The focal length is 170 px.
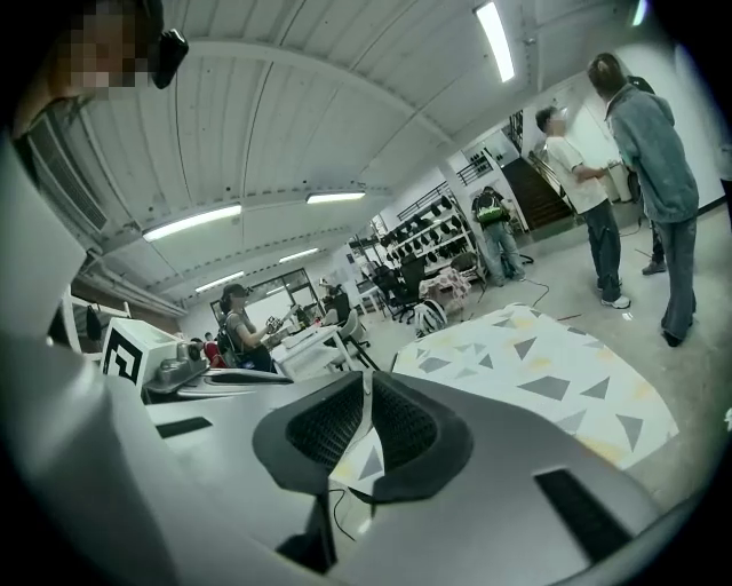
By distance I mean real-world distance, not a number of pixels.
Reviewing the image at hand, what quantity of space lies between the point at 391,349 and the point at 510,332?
2.039 meters

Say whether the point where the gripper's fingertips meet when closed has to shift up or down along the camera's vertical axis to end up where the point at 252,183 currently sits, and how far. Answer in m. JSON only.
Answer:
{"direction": "up", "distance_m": 1.446}

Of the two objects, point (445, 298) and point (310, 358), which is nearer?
point (310, 358)

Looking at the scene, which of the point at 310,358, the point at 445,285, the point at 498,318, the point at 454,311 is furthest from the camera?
the point at 454,311

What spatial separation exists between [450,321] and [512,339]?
1.918 m

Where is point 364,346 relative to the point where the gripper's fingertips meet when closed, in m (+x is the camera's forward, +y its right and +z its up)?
(2.840, -0.059, -1.009)

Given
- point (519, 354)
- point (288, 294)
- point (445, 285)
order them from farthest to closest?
point (288, 294) > point (445, 285) > point (519, 354)

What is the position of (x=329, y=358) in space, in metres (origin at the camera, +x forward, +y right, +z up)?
(1.496, -0.347, -0.668)

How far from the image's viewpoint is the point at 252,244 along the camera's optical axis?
3.454 metres

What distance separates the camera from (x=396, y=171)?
337.7cm

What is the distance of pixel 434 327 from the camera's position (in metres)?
2.059

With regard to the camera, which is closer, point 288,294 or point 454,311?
point 454,311

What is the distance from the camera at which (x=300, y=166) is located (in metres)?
2.096

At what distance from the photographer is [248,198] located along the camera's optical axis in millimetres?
2097

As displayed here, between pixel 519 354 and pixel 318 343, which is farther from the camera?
pixel 318 343

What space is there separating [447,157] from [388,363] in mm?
3942

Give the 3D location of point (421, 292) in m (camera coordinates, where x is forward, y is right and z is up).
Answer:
(2.308, 0.729, -0.092)

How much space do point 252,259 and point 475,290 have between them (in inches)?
194.37

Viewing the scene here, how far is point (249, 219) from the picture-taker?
258.2cm

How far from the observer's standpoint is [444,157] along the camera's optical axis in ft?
9.620

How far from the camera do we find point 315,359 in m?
1.554

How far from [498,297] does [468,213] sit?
6.251 feet

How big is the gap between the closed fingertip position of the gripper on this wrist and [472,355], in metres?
0.578

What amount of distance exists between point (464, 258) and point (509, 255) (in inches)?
30.80

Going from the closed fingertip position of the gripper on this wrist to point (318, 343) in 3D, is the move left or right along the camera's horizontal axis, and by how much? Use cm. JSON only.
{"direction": "left", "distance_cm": 43.7}

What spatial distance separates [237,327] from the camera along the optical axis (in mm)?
1222

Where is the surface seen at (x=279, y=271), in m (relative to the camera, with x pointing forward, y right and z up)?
(4.881, -2.656, 0.417)
